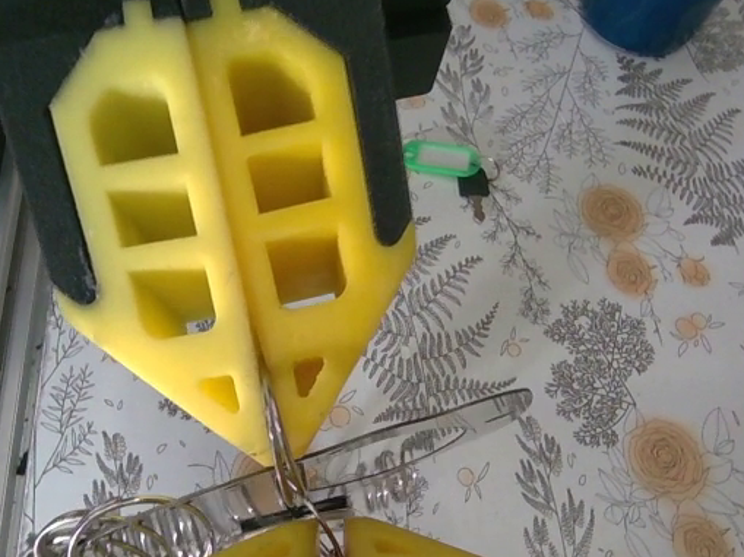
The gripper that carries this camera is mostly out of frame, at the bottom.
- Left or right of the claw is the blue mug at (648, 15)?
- right
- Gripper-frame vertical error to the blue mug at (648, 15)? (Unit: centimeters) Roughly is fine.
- 10 cm up
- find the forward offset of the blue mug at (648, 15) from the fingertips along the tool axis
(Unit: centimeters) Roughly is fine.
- ~35 cm
